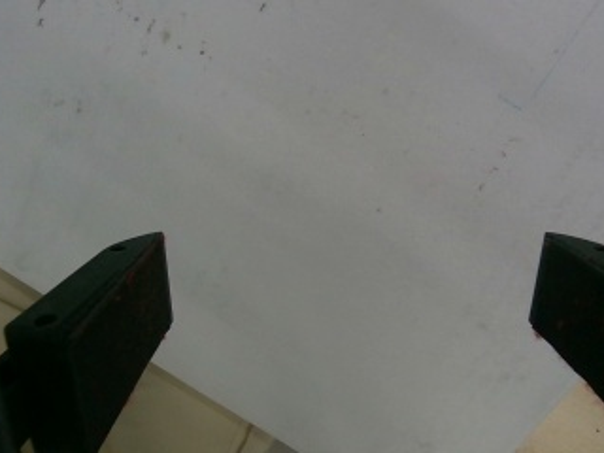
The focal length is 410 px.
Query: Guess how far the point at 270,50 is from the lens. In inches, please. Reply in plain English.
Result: The z-distance from the camera to the point at 270,50 is 9.7in.
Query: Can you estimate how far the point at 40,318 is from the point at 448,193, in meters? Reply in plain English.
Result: The segment joining the point at 448,193 and the point at 40,318 has a length of 0.232m.
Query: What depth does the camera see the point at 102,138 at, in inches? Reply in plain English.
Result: The depth of the point at 102,138 is 10.5in.
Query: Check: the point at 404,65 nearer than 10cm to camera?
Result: no
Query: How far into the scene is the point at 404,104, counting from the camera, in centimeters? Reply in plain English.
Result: The depth of the point at 404,104 is 24.4cm.
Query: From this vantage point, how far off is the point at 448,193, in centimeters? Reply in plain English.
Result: The point at 448,193 sits 25.1cm from the camera.
